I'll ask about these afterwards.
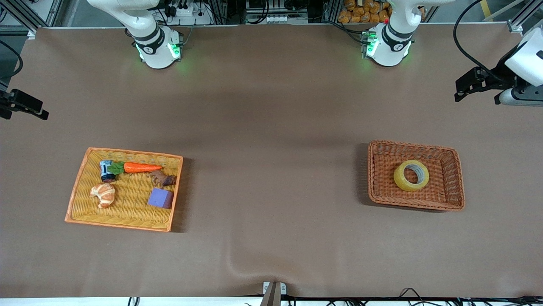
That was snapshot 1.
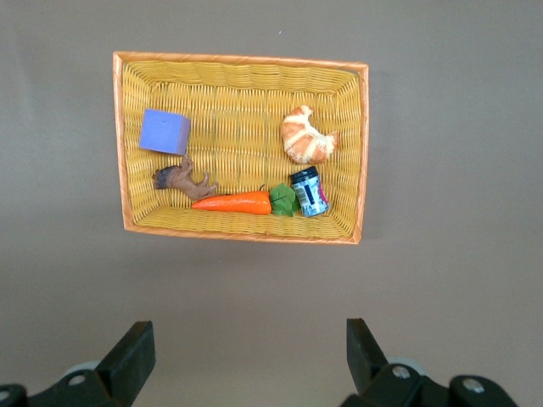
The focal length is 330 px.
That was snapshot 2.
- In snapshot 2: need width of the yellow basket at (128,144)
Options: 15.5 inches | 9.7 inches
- 15.5 inches
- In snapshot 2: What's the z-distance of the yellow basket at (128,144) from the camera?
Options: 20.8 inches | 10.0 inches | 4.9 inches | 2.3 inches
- 20.8 inches
